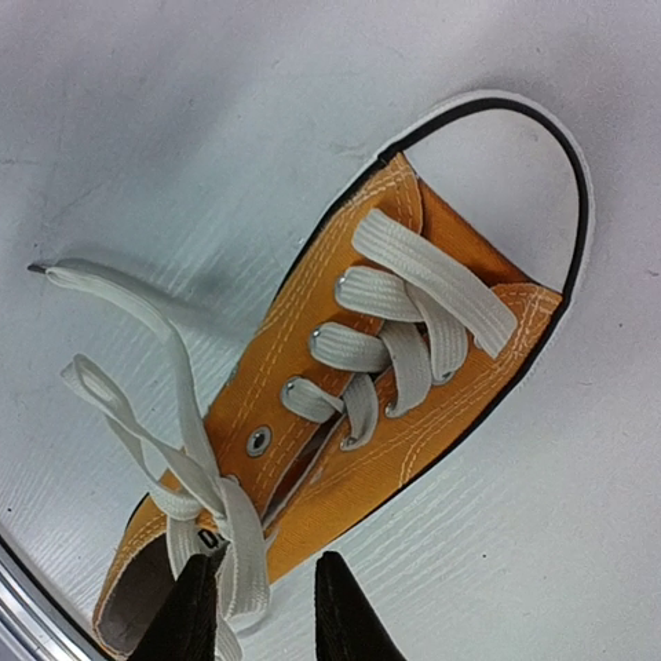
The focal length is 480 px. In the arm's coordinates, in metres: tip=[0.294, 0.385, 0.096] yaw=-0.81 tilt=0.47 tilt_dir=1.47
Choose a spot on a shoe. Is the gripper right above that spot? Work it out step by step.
Shoe: pixel (428, 289)
Going straight down, the gripper lands at: (324, 480)
Gap right in the picture ~ 0.028 m
Gap up in the picture ~ 0.059 m
Picture right, in the arm's axes = (cos(yaw), sin(yaw)) = (cos(-0.81), sin(-0.81)) = (0.689, -0.724)
Picture up, in the arm's axes = (-sin(yaw), cos(yaw)) = (0.724, 0.689)
Move = gap right * picture right + gap up * picture up = 0.028 * (0.689, -0.724) + 0.059 * (0.724, 0.689) = (0.062, 0.020) m
New position = tip + move = (0.294, 0.385) + (0.062, 0.020) = (0.356, 0.405) m
Length of the move = sqrt(0.062**2 + 0.020**2) = 0.065 m
Lined up (within 0.02 m)? 0.065 >= 0.02, so no
